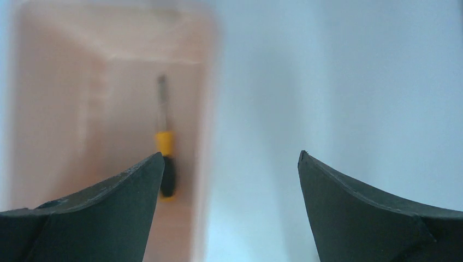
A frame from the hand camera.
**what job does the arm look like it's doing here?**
Probably picking or placing a tool

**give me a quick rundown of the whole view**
A blurry view looks down past two dark gripper fingers at a pale bluish surface. On the left is a pinkish-beige open container with a yellow and black handled tool in it. The rest of the surface looks mostly empty.

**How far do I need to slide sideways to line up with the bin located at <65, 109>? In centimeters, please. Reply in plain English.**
21.8 cm left to line up with the bin located at <65, 109>.

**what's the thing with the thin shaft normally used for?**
It looks like a screwdriver, which is used for turning screws.

